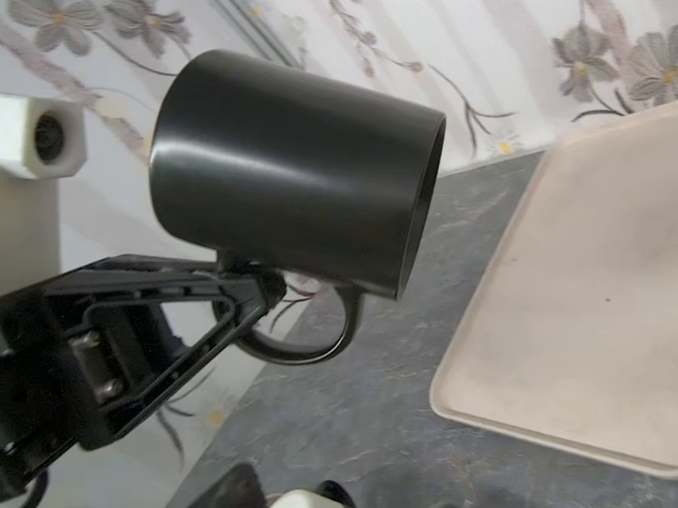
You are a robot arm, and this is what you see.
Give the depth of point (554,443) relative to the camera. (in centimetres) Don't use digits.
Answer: thirty-three centimetres
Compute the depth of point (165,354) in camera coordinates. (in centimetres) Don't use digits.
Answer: twenty-six centimetres
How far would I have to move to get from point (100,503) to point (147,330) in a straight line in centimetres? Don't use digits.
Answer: sixty-three centimetres
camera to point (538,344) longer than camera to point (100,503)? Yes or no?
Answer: no
